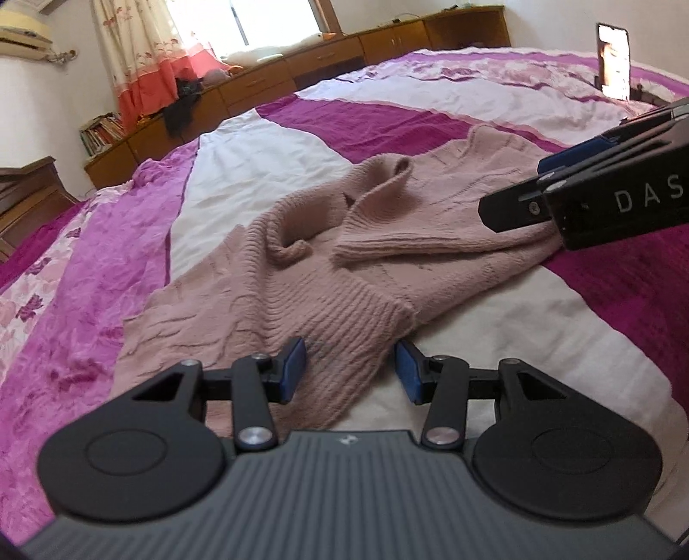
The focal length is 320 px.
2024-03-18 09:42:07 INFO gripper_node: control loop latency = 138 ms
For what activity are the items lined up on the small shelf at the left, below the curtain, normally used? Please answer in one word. Reading
Give me the depth of the sweater located at (302, 267). Answer in cm. Return JSON. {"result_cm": 22.3}
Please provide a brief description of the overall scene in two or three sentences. The photo shows a bedroom in which a pinkish ribbed knit garment lies on a bed covered in purple and white bedding. Black gripper parts with blue-tipped fingers are visible in the foreground. Wooden drawers, a window with a curtain, and part of an air conditioner can be seen in the background.
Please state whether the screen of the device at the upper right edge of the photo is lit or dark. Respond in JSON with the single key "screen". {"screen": "lit"}
Compute the depth of the surface at (450, 282) in camera coordinates. Answer in cm. Return JSON. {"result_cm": 17.2}
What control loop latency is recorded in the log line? The recorded control loop latency is 138 ms.
